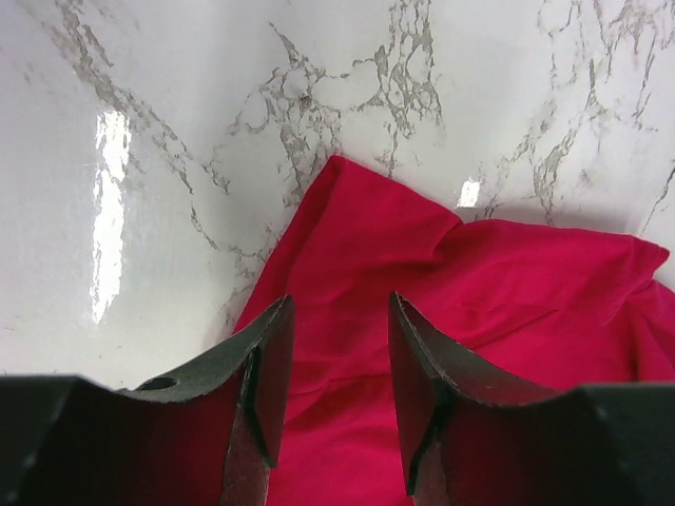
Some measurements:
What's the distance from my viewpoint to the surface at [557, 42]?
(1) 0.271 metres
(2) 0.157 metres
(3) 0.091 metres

2

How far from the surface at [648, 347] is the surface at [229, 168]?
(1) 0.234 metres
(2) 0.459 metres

1

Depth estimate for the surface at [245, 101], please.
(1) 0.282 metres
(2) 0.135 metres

2

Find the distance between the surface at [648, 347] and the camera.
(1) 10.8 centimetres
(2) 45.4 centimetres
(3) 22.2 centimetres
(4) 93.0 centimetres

3

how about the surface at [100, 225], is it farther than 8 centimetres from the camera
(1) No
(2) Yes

2

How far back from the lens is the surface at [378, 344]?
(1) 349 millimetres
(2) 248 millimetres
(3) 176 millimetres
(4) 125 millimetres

3

